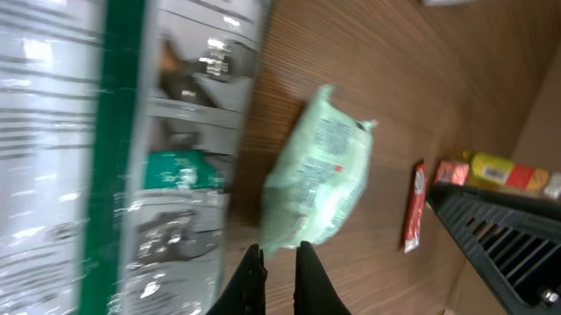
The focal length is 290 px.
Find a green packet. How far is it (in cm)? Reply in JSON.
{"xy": [178, 170], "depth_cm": 14.9}
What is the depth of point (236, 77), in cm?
14.9
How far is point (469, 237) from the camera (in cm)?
16.0
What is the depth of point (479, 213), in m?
0.157
